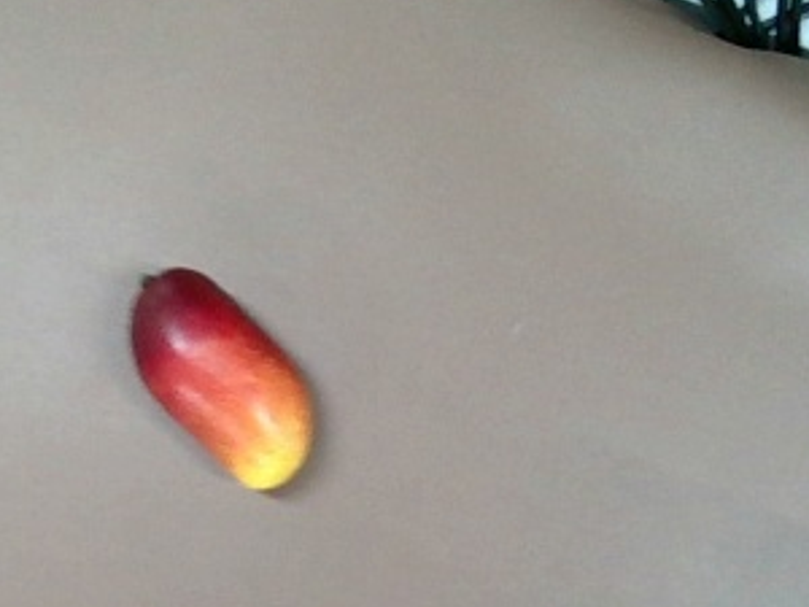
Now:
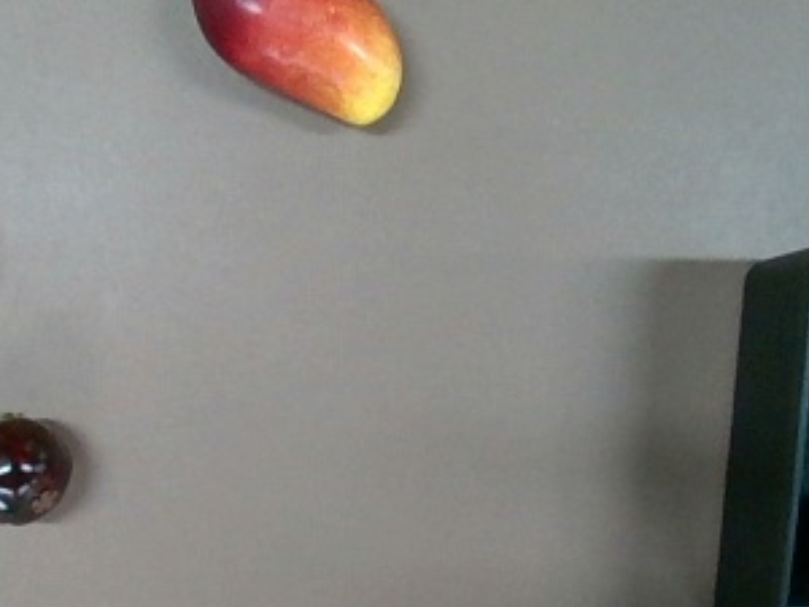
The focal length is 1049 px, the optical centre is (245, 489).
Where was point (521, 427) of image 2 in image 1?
out of view
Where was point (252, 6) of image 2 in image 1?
[178, 344]
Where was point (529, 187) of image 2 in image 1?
[398, 603]
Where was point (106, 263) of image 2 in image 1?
out of view
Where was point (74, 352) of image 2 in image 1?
out of view
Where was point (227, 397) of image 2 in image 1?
out of view
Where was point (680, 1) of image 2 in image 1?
[600, 485]
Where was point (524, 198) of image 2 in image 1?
out of view
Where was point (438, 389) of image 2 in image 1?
out of view
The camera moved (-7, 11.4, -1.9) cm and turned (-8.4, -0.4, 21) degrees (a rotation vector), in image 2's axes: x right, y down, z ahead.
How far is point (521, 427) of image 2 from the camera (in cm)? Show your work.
Same point in image 1: out of view, so can't triangulate
Estimated depth ≈ 60.2 cm
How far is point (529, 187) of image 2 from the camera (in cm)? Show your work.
Same point in image 1: (398, 603)
Lens distortion: small
Corrected for the turn = (398, 603) rotated by (8.4, 0.4, -21) degrees = (408, 389)
Shift in y = 389 − 187 = 202 px
Pixels from centre = 389 − 489 = -100 px
Depth = (focal length × move down − pixels from centre × move ahead) / shift = (1049 × 11.4 − (-100) × (-1.9)) / 202 = (11958.6 − 190) / 202 = 11768.6 / 202 = 58.3 cm
